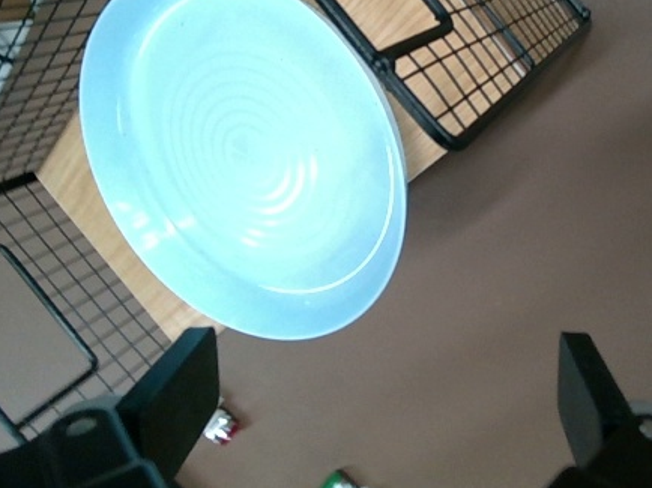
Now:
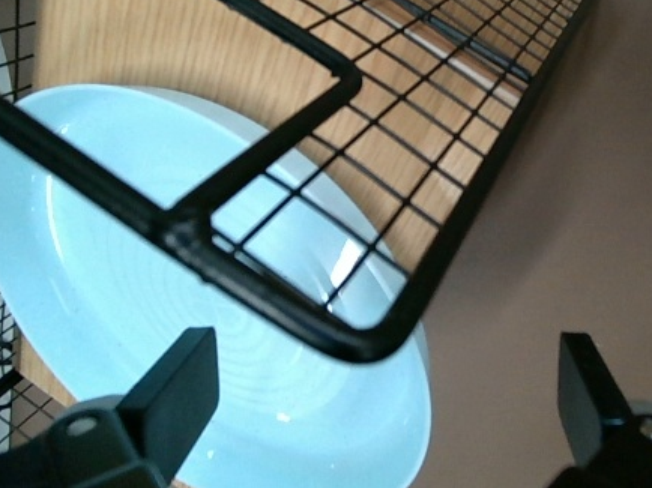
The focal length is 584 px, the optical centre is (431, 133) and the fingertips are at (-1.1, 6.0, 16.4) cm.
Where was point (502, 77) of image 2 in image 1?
[518, 58]
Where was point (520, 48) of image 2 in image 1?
[531, 45]
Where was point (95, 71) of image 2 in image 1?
out of view
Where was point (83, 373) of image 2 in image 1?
[116, 185]
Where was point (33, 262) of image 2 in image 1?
[111, 85]
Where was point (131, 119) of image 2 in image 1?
[248, 3]
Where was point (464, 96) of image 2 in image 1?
[497, 59]
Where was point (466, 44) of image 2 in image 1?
[501, 30]
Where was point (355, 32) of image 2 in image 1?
out of view
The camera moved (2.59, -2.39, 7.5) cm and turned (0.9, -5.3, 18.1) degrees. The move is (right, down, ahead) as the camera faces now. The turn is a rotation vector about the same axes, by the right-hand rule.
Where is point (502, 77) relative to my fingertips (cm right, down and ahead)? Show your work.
In image 1: (518, 58)
Lens distortion: small
With the camera's turn undone = (518, 58) rotated by (-0.9, 5.3, -18.1) degrees = (546, 34)
Shift in x = 546 - 502 = 44 px
Pixels from centre = 546 - 431 = 115 px
Depth = (focal length * move right - pixels from centre * move ahead) / shift = (584 * 2.59 - 115 * 7.5) / 44 = (1512.56 - 862.5) / 44 = 650.06 / 44 = 14.8 cm
Right of the camera = (x - centre x) * depth / focal length = (502 - 431) * 14.8 / 584 = 1.8 cm
Down from the camera = (y - centre y) * depth / focal length = (77 - 133) * 14.8 / 584 = -1.4 cm
Offset = (right, down, depth) - fingertips = (1.8, -1.4, 14.8) - (-1.1, 6.0, 16.4) = (2.9, -7.4, -1.6) cm
If I closed now, would that point be between the fingertips? no
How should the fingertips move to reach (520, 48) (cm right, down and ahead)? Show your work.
In image 1: (531, 45)
Lens distortion: small
With the camera's turn undone = (531, 45) rotated by (-0.9, 5.3, -18.1) degrees = (555, 17)
Shift in x = 555 - 520 = 35 px
Pixels from centre = 555 - 431 = 124 px
Depth = (focal length * move right - pixels from centre * move ahead) / shift = (584 * 2.59 - 124 * 7.5) / 35 = (1512.56 - 930) / 35 = 582.56 / 35 = 16.6 cm
Right of the camera = (x - centre x) * depth / focal length = (520 - 431) * 16.6 / 584 = 2.5 cm
Down from the camera = (y - centre y) * depth / focal length = (48 - 133) * 16.6 / 584 = -2.4 cm
Offset = (right, down, depth) - fingertips = (2.5, -2.4, 16.6) - (-1.1, 6.0, 16.4) = (3.6, -8.4, 0.2) cm
If I closed now, would that point be between the fingertips? no
